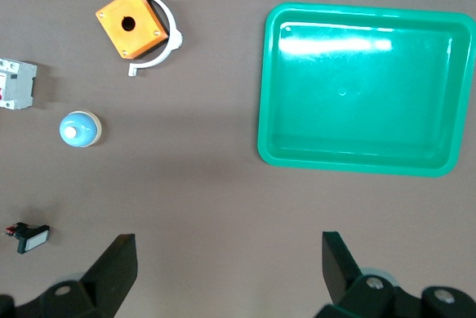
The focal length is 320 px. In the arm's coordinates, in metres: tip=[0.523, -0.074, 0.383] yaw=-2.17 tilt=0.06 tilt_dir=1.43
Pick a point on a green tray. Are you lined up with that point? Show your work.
Green tray: pixel (365, 85)
Spot straight below the gripper: (253, 125)
Error right in the picture ≈ 0.187 m
Error up in the picture ≈ 0.068 m
Picture right, in the arm's axes = (cos(yaw), sin(yaw)) = (cos(-2.17), sin(-2.17)) = (-0.564, -0.826)
Picture up, in the arm's axes = (-sin(yaw), cos(yaw)) = (0.826, -0.564)
Move = error right * picture right + error up * picture up = 0.187 * (-0.564, -0.826) + 0.068 * (0.826, -0.564) = (-0.049, -0.193) m
Target = tip + move = (0.523, -0.074) + (-0.049, -0.193) = (0.474, -0.267) m
Distance to move = sqrt((-0.049)^2 + (-0.193)^2) = 0.199 m
Lined up (within 0.02 m)? 0.199 >= 0.02, so no
